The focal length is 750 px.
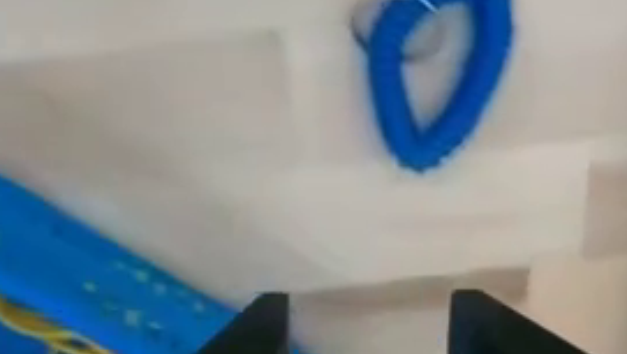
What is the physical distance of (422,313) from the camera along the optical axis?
0.251 meters

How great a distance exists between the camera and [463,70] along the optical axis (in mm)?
212

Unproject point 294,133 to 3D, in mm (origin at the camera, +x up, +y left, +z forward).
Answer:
(13, 5, 220)

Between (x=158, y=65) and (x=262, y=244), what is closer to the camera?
(x=158, y=65)

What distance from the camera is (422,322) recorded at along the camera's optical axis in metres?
0.252

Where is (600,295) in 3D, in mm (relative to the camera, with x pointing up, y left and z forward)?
(-39, -95, 249)

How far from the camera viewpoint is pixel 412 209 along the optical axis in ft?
0.763

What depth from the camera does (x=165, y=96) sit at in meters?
0.213

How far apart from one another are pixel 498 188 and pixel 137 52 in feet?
0.372

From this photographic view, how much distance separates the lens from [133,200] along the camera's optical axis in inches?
8.98

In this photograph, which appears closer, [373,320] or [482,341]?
[482,341]

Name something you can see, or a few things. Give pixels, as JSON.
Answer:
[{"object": "small blue rubber ring", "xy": [438, 56]}]

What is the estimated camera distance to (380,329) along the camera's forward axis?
0.831 feet

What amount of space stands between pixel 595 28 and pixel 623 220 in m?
0.065

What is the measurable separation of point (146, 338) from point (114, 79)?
72 mm

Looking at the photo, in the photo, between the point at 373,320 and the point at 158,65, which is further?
the point at 373,320

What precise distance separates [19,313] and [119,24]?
3.93 inches

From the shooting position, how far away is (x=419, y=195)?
0.757 ft
